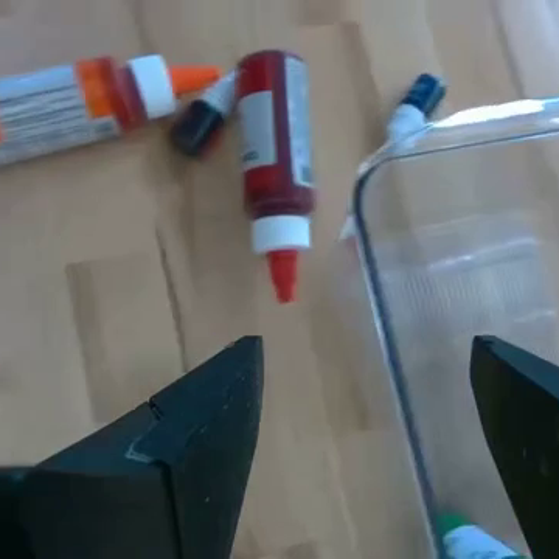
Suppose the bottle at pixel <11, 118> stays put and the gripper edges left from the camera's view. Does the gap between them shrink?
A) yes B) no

A

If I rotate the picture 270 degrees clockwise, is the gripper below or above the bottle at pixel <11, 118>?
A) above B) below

A

